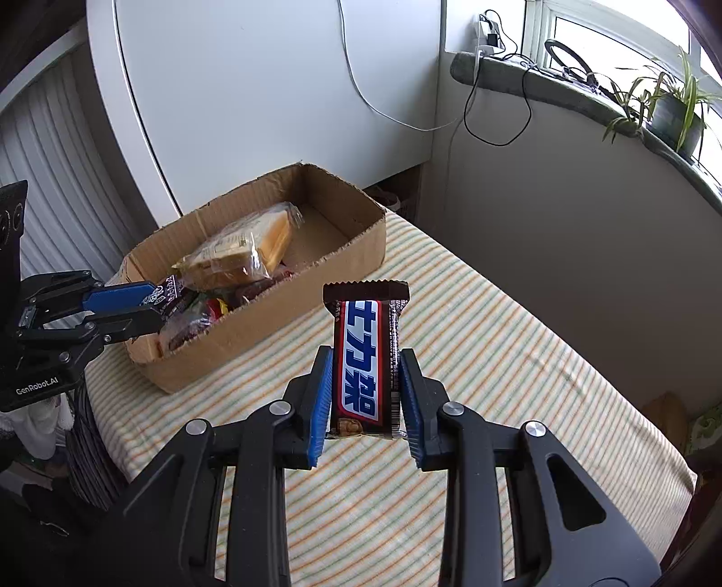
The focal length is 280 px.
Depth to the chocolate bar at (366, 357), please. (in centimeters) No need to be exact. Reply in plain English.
It's about 11 cm away.
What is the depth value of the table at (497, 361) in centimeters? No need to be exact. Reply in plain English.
Around 22 cm.
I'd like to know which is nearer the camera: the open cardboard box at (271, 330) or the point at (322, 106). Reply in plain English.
Going with the open cardboard box at (271, 330).
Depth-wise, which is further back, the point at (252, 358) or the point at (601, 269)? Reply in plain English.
That would be the point at (601, 269).
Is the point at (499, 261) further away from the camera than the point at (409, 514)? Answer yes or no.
Yes
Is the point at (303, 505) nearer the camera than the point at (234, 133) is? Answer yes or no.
Yes
